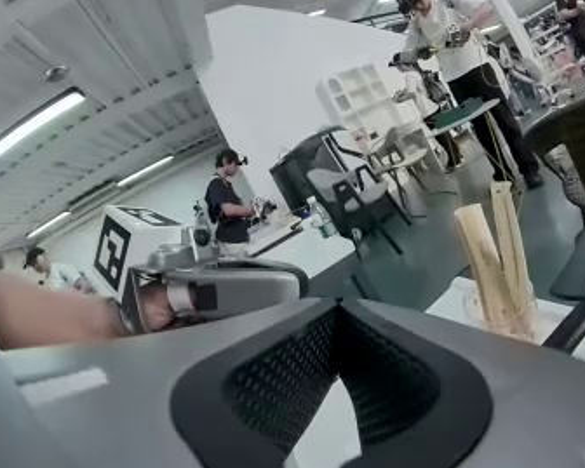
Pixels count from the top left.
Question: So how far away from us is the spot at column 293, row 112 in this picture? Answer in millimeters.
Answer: About 2955 mm.

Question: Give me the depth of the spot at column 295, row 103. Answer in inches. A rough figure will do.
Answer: It's roughly 117 in from the lens.

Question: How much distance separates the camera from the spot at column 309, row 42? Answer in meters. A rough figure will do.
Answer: 3.02 m from the camera.

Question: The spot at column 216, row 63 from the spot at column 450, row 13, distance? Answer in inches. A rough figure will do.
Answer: That's roughly 97 in.

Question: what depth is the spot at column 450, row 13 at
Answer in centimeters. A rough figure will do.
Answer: Roughly 104 cm.

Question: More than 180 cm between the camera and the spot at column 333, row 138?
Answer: yep

